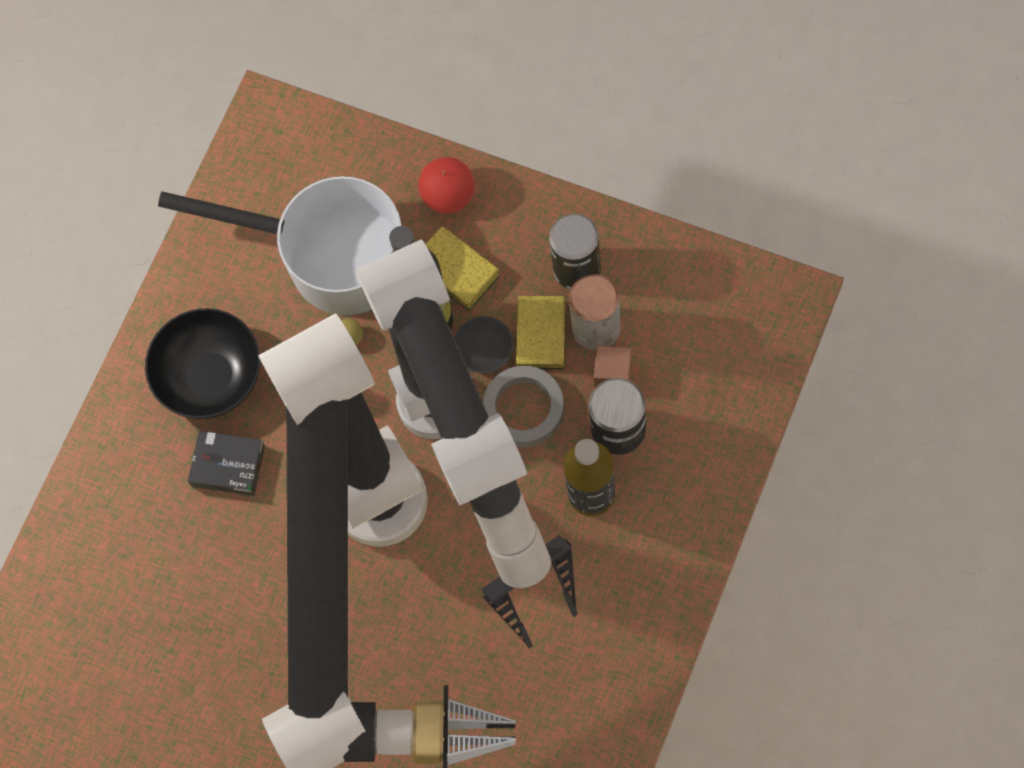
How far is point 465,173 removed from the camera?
299.5 centimetres

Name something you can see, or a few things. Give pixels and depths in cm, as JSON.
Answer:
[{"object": "bowl", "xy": [202, 363], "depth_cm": 299.2}, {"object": "can", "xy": [574, 249], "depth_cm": 288.3}]

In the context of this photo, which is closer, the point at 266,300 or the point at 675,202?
the point at 266,300

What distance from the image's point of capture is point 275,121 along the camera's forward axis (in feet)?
10.202

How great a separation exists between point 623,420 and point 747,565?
3.160 feet

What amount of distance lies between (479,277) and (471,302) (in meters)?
0.036

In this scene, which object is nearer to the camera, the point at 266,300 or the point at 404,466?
the point at 404,466

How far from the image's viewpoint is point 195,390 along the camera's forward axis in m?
2.979

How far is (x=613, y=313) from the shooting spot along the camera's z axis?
9.380 feet

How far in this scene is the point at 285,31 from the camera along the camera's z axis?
13.444 feet

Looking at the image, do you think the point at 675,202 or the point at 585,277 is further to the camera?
the point at 675,202

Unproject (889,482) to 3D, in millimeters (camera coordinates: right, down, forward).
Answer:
(651, 170, 3734)

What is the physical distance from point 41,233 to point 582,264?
145.9 cm

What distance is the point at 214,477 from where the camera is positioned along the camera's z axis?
291.0 cm

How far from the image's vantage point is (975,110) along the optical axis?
395.1 cm

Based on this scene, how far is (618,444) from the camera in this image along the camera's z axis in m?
2.864

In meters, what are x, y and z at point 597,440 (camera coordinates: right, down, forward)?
(0.114, 0.075, 2.890)

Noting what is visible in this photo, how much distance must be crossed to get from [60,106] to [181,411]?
4.352 feet
